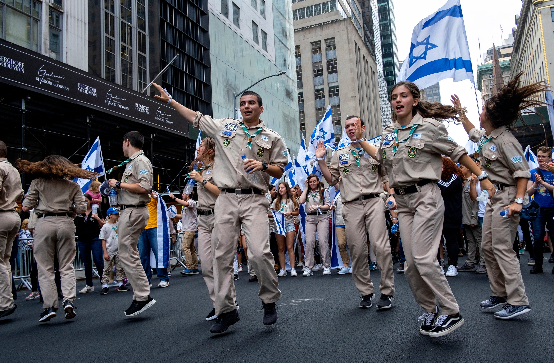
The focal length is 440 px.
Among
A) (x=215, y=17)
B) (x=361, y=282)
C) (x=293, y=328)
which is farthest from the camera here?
(x=215, y=17)

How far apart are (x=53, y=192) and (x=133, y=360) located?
2.94 meters

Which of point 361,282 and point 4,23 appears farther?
point 4,23

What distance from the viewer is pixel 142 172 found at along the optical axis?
521 centimetres

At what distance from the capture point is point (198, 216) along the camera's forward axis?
17.5ft

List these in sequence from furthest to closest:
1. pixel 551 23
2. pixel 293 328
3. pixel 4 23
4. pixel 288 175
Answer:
pixel 551 23 > pixel 4 23 > pixel 288 175 > pixel 293 328

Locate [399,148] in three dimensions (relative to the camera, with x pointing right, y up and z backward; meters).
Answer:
(1.08, 0.29, -3.89)

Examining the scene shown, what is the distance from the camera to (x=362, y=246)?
16.4ft

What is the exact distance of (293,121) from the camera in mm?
42812

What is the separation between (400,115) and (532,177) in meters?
5.76

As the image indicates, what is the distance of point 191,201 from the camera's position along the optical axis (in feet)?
30.7

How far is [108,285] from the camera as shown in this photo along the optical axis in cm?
880

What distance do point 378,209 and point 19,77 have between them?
14150 millimetres

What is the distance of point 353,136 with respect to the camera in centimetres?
502

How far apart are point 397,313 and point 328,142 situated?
24.1 feet

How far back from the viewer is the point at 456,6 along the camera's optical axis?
7902 millimetres

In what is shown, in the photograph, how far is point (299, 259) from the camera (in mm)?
11336

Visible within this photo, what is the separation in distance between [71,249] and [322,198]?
202 inches

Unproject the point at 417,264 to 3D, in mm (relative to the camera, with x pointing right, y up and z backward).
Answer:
(1133, -674, -3557)

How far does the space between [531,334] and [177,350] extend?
9.15 feet

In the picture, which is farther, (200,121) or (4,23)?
(4,23)

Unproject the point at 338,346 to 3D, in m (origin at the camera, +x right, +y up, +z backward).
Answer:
(0.46, -1.25, -3.33)
